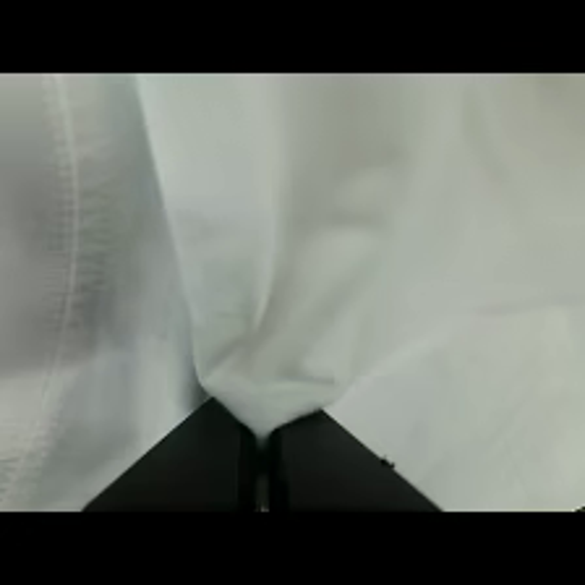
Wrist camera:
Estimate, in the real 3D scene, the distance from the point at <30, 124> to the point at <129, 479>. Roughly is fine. 8 cm
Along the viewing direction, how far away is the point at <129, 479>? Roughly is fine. 12 cm
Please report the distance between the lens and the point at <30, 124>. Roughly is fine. 13 cm
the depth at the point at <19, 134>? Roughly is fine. 13 cm
